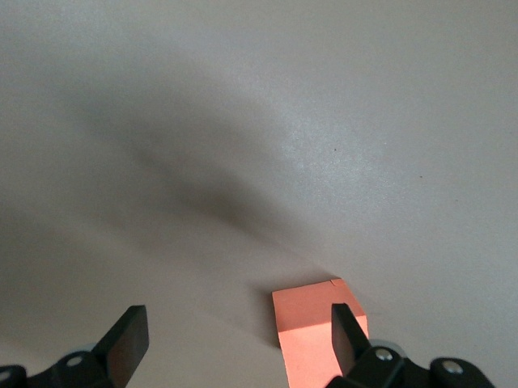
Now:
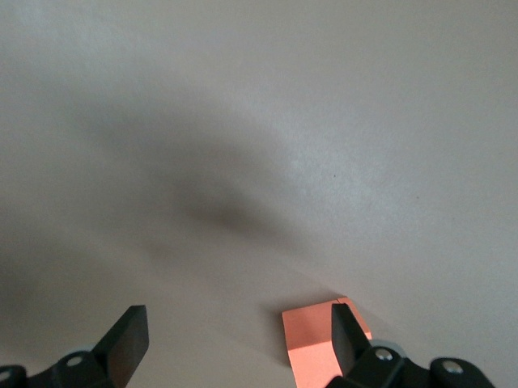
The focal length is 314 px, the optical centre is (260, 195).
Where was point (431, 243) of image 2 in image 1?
[432, 225]
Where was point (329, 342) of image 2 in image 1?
[321, 326]
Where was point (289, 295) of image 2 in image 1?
[280, 274]
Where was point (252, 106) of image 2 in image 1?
[249, 68]
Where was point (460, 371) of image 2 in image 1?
on the gripper
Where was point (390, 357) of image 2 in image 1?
on the gripper
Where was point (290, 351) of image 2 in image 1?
[280, 333]
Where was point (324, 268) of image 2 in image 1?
[319, 248]
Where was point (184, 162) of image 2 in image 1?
[172, 128]
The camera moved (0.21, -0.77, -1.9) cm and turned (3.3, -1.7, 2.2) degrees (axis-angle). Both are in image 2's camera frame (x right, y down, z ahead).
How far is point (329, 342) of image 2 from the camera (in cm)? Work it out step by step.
In image 1: (321, 326)
Lens distortion: small
Corrected for the turn = (321, 326) rotated by (-3.3, 1.7, -2.2) degrees = (338, 346)
Shift in x = 338 − 329 = 9 px, too small to triangulate
Depth ≈ 22.5 cm
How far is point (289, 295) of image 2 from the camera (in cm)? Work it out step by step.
In image 1: (280, 274)
Lens distortion: small
Corrected for the turn = (280, 274) rotated by (-3.3, 1.7, -2.2) degrees = (293, 293)
Shift in x = 293 − 289 = 4 px, too small to triangulate
Depth ≈ 28.2 cm
